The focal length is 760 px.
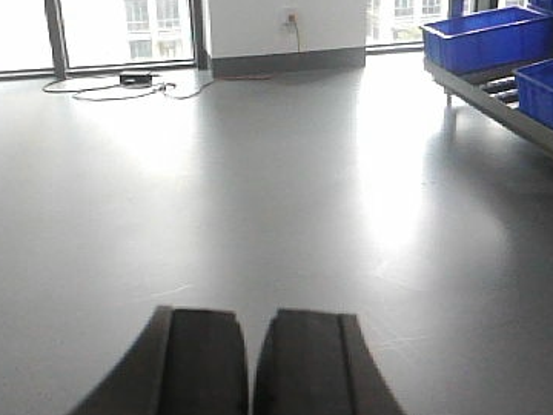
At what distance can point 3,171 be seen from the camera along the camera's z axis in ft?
9.454

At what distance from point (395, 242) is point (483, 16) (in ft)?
5.287

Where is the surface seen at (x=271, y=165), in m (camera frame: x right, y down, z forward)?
(-0.018, -0.161, 2.849)

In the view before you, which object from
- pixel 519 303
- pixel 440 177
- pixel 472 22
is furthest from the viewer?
pixel 472 22

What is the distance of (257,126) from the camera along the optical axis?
3.287 meters

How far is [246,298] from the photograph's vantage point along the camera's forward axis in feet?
6.387

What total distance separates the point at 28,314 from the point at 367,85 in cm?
240.8

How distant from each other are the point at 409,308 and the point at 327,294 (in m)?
0.209

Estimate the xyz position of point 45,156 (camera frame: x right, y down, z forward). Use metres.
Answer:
(-0.944, -0.211, 3.041)

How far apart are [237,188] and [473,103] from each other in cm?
102.5

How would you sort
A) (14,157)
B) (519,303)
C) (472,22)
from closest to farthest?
(519,303)
(14,157)
(472,22)

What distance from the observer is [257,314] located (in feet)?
6.152

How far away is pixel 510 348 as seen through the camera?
172.4 centimetres

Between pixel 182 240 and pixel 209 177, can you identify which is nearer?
pixel 182 240

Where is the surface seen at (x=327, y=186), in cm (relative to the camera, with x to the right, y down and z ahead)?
(18.1, -7.3, 263.4)

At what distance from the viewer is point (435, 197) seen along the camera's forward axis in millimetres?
2517

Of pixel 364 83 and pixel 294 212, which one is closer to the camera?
pixel 294 212

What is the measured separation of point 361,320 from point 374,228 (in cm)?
52.7

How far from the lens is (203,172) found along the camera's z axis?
2.788m

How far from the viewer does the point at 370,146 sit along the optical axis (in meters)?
2.995

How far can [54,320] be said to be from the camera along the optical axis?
1.873 m

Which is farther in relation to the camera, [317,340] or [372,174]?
[372,174]

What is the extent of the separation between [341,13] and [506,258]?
92.81 inches
